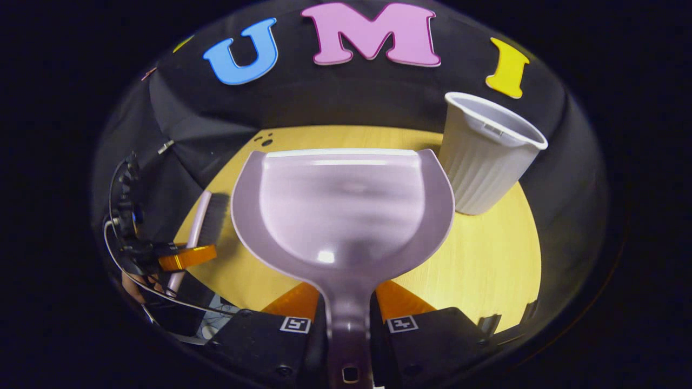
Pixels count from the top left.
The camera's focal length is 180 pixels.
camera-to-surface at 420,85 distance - 31.0cm
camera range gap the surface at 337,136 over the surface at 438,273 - 22.5cm
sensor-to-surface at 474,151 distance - 19.1cm
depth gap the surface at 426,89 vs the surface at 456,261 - 6.9cm
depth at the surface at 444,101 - 33.4cm
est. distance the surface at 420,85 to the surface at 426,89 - 2.0cm
